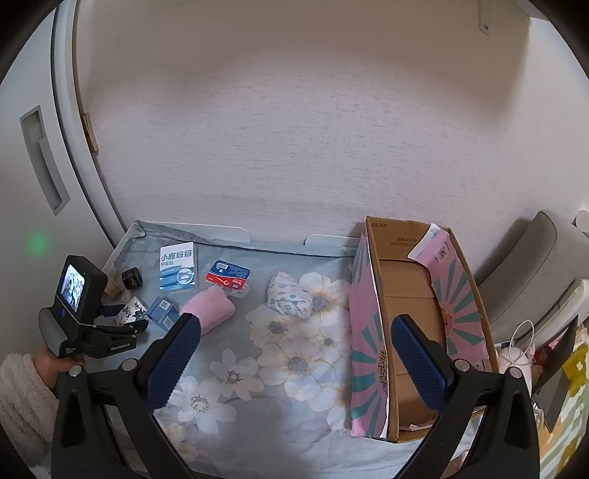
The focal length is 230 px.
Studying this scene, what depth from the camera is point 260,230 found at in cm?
38.7

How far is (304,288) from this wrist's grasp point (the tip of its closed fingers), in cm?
22.9

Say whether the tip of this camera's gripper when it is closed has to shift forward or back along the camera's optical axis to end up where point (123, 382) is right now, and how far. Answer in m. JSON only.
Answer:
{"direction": "back", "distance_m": 0.081}

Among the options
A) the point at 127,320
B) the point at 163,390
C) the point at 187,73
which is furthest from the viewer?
the point at 127,320

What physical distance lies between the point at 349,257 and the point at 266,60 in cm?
33.7

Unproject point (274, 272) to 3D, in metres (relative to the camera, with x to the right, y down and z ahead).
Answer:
(-0.034, 0.046, 0.367)

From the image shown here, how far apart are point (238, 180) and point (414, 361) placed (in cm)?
31.2

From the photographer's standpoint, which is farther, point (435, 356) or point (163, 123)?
point (163, 123)

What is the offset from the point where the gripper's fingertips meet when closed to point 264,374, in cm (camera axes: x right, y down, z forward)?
(-4.1, 13.5, 13.3)

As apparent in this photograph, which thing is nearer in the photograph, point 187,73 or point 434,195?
point 187,73

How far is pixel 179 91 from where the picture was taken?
0.711 feet

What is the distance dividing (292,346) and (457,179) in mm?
349

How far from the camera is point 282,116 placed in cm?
24.5

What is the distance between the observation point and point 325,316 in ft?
1.070

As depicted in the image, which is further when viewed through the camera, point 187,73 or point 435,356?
point 187,73

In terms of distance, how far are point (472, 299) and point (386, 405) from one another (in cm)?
22.3

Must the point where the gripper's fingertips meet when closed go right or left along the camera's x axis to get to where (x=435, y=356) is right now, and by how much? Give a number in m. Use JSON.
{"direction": "right", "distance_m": 0.053}

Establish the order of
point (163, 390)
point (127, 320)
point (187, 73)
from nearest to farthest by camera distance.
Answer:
point (163, 390) → point (187, 73) → point (127, 320)

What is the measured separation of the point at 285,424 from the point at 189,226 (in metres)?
0.360

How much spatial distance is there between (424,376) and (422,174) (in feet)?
0.949

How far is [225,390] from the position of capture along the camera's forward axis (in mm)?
242

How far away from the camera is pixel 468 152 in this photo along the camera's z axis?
0.774 ft

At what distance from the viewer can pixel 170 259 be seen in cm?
34.2

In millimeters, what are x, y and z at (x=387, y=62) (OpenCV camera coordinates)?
(102, -201, 173)

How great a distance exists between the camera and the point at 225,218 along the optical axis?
374 millimetres

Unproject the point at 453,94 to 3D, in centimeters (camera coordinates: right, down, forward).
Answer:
(19.7, -18.6, 18.2)

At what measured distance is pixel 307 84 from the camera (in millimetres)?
213
